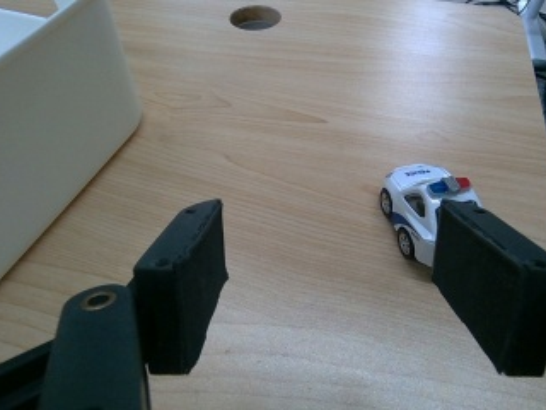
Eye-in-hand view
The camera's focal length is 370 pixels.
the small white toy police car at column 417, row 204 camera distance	18.5 centimeters
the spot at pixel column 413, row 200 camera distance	18.6 centimeters
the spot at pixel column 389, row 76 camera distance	29.2 centimeters
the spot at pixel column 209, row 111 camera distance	27.3 centimeters
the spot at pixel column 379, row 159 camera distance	23.6 centimeters
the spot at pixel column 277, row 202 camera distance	21.9 centimeters
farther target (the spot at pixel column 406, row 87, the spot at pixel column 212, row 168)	the spot at pixel column 406, row 87
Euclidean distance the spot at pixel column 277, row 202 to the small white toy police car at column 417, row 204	7.9 centimeters
